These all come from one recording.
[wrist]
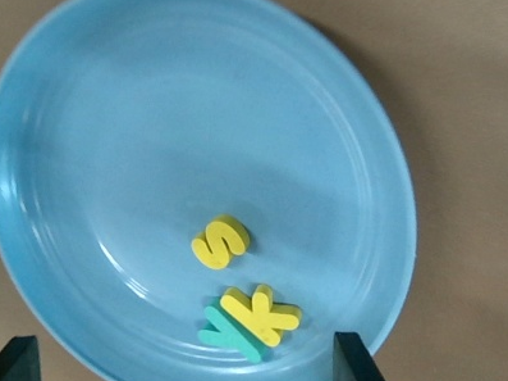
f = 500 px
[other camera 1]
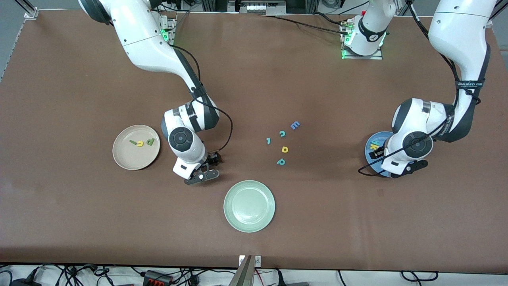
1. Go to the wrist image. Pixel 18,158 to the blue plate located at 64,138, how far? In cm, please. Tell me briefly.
About 2.5 centimetres, straight-line.
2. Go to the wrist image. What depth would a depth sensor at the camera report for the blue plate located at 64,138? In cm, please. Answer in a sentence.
I'd estimate 22.9 centimetres.
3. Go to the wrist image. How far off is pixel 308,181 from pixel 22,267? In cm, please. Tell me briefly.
15.1 centimetres
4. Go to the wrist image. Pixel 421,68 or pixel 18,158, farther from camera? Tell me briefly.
Pixel 18,158.
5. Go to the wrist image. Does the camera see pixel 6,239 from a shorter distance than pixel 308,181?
No
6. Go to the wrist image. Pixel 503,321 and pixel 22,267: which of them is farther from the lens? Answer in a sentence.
Pixel 22,267 sits farther back.
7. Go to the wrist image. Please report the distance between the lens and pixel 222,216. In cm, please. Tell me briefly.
Close to 22.4 centimetres.
